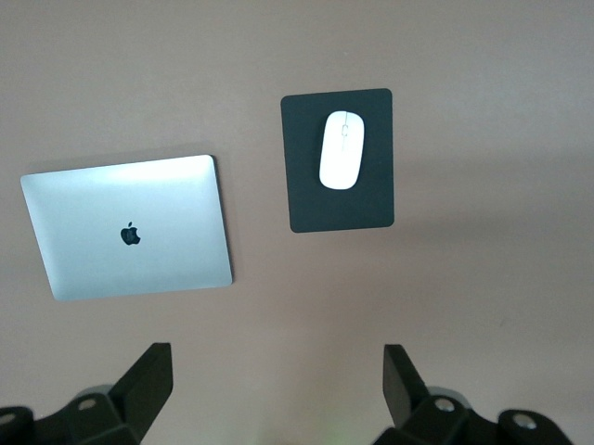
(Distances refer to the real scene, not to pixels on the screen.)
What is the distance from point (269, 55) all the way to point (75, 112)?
30.5 cm

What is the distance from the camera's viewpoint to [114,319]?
61.5 centimetres

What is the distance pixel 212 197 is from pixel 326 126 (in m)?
0.203

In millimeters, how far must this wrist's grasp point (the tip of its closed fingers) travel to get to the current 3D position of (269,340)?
480

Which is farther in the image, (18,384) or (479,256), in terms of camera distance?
(18,384)

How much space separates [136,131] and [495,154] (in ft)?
1.797

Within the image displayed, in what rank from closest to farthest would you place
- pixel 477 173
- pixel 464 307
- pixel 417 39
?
pixel 417 39 → pixel 477 173 → pixel 464 307

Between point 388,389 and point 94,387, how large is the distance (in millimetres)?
692

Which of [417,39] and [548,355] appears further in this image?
[548,355]

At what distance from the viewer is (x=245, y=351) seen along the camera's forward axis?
628mm

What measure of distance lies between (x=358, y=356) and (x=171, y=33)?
59.2cm

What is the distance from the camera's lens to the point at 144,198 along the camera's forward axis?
557 millimetres

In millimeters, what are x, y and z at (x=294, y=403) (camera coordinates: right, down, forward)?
(-10, 323, 652)

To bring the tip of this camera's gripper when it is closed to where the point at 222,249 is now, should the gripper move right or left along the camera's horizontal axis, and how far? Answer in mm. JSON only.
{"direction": "left", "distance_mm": 114}

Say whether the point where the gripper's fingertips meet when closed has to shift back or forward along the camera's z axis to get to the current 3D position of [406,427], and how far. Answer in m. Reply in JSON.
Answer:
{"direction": "back", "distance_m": 0.074}

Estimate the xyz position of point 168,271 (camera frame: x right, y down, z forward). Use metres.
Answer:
(-0.215, 0.073, 0.585)

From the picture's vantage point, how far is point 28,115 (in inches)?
21.23

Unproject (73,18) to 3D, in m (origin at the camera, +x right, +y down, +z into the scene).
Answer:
(-0.322, -0.297, 0.508)

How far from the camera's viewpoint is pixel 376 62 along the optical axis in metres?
0.519

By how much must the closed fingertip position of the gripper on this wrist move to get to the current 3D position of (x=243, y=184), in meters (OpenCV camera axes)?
(-0.077, -0.128, 0.397)

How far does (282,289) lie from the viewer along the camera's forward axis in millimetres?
601

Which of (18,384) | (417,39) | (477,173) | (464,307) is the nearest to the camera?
(417,39)

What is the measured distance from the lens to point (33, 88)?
530mm

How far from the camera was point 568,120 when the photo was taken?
1.754 feet

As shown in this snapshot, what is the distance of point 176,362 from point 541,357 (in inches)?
25.30

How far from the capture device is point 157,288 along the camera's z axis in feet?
1.946

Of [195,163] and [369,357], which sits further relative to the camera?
[369,357]
